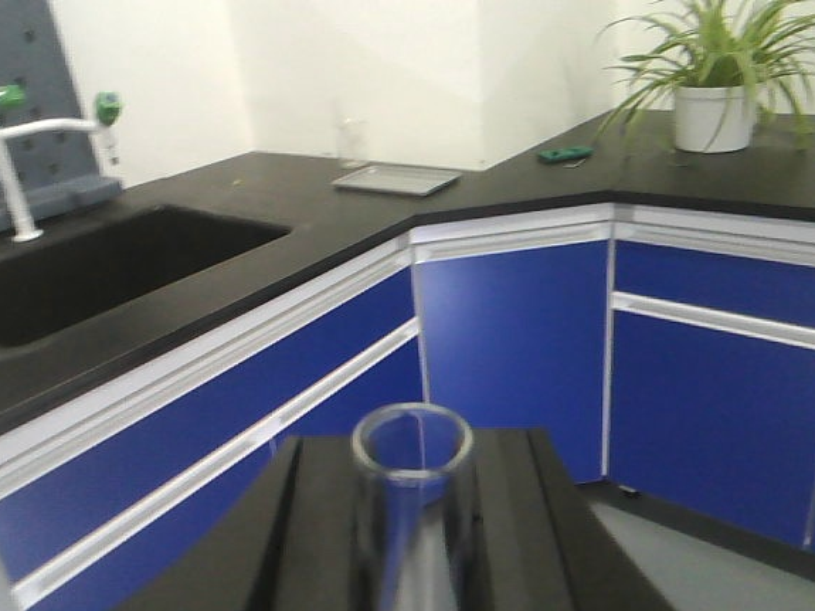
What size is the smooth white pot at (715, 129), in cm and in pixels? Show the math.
True size ≈ 12.7 cm
Opposite edges: (715, 88), (715, 152)
Apparent size = 152 − 88 = 64 px
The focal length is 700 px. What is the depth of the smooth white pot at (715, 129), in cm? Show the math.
Depth = focal length × true size ÷ apparent size = 700 × 12.7 ÷ 64 = 138.9 cm
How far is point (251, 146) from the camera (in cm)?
185.2
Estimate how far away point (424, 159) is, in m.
1.538
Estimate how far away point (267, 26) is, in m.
1.655
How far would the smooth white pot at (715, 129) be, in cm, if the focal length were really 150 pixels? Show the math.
Depth = focal length × true size ÷ apparent size = 150 × 12.7 ÷ 64 = 29.8 cm
